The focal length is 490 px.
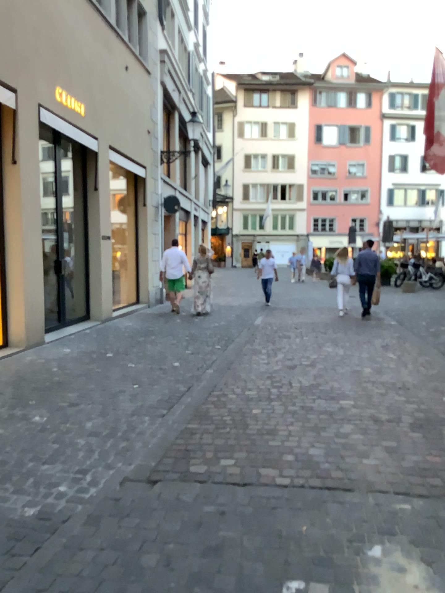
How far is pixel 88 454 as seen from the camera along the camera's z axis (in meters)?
3.33

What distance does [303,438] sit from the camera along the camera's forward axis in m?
3.55

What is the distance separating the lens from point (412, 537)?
2271 millimetres

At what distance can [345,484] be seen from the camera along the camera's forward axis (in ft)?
9.28

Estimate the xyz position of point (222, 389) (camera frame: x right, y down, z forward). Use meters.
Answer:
(0.01, 0.97, 4.79)

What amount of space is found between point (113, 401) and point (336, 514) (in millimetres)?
2527

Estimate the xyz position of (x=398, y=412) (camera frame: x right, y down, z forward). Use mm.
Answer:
(1473, 1018, 4070)

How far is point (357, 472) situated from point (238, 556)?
1115 mm

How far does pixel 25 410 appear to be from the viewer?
412cm

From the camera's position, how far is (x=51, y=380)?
4.93 metres

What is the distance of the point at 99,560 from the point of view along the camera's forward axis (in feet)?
7.06

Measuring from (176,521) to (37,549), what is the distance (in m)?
0.65

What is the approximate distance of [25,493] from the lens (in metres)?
2.75

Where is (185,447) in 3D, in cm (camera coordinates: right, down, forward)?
(-25, 110, 343)

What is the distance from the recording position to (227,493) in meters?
2.73
